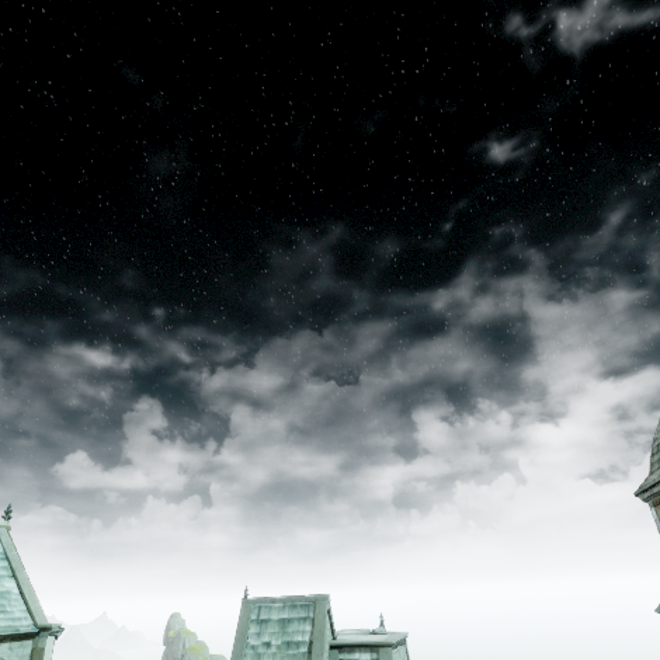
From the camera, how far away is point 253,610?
2536 centimetres

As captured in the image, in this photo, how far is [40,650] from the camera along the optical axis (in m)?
20.5

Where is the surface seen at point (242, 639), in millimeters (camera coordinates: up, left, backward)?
(-18116, 5197, -23993)

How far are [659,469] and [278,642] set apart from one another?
2358 centimetres

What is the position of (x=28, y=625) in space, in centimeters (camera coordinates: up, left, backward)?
(-1545, 1576, -2087)

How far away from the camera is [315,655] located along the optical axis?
2239 cm

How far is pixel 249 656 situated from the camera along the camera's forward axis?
917 inches

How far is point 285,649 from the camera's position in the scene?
2315cm

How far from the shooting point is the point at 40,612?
21902mm

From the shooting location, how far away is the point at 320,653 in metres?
22.4

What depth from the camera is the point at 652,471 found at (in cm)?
2689

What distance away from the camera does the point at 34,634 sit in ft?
69.1

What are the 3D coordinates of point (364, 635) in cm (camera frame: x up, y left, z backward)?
(-2028, -216, -2772)

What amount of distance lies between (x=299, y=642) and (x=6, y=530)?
19203 mm
